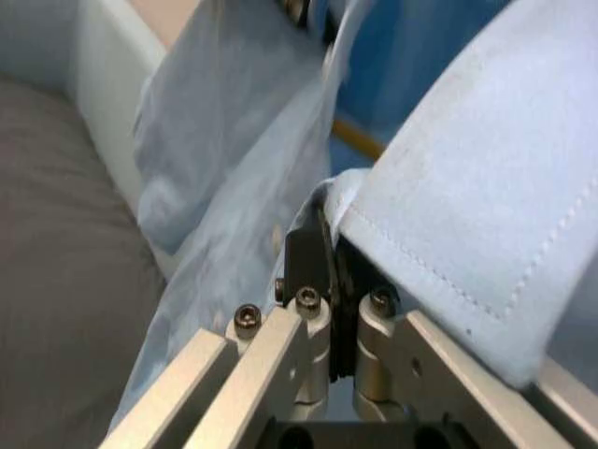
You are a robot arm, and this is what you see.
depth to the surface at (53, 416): 519 mm.
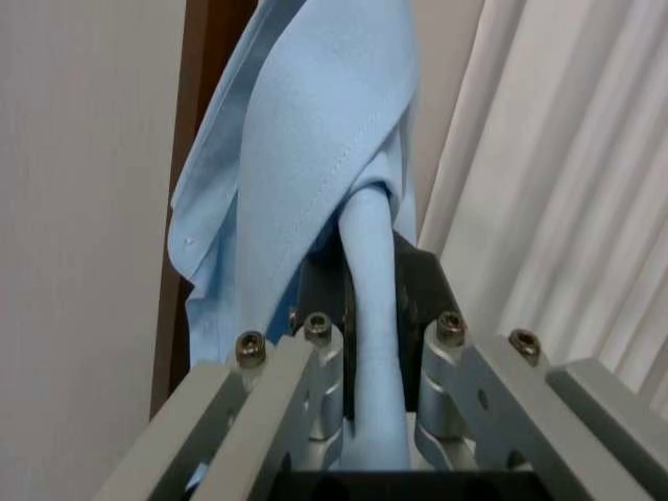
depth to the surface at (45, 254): 289 mm.
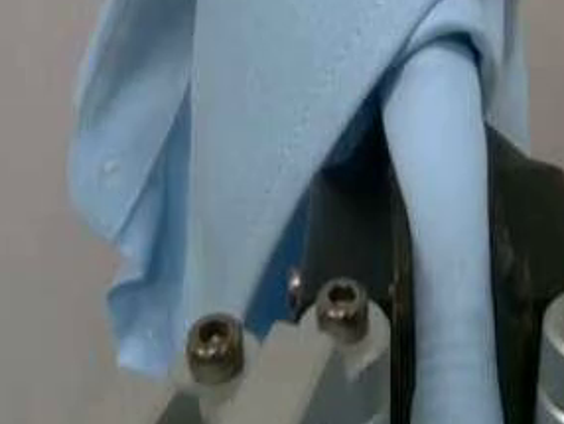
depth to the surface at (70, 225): 551 mm.
